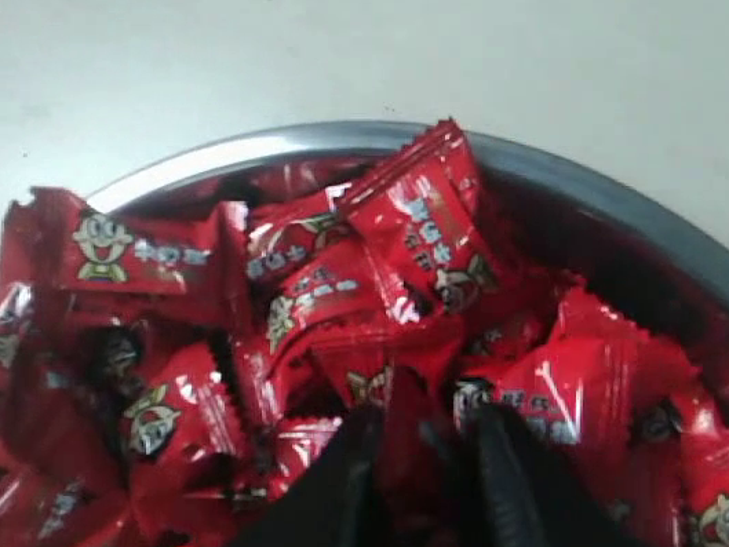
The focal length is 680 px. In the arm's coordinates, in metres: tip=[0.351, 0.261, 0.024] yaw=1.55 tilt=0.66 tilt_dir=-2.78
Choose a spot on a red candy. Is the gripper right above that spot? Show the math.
Red candy: pixel (412, 440)
Spot straight below the gripper: (433, 451)
Gap right in the picture ≈ 0.000 m
Gap up in the picture ≈ 0.002 m
Picture right, in the arm's axes = (cos(yaw), sin(yaw)) = (cos(1.55), sin(1.55)) = (0.021, 1.000)
Picture up, in the arm's axes = (-sin(yaw), cos(yaw)) = (-1.000, 0.021)
Move = gap right × picture right + gap up × picture up = 0.000 × (0.021, 1.000) + 0.002 × (-1.000, 0.021) = (-0.002, 0.000) m
Goal = tip + move = (0.351, 0.261) + (-0.002, 0.000) = (0.349, 0.261) m
Length of the move = √((-0.002)² + 0.000²) = 0.002 m
Lined up (within 0.02 m)? 0.002 < 0.02, so yes
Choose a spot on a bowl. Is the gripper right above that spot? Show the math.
Bowl: pixel (659, 233)
Spot straight below the gripper: (433, 451)
Gap right in the picture ≈ 0.041 m
Gap up in the picture ≈ 0.040 m
Picture right, in the arm's axes = (cos(yaw), sin(yaw)) = (cos(1.55), sin(1.55)) = (0.021, 1.000)
Picture up, in the arm's axes = (-sin(yaw), cos(yaw)) = (-1.000, 0.021)
Move = gap right × picture right + gap up × picture up = 0.041 × (0.021, 1.000) + 0.040 × (-1.000, 0.021) = (-0.039, 0.042) m
Goal = tip + move = (0.351, 0.261) + (-0.039, 0.042) = (0.312, 0.303) m
Length of the move = √((-0.039)² + 0.042²) = 0.057 m
Lined up (within 0.02 m)? 0.057 ≥ 0.02, so no
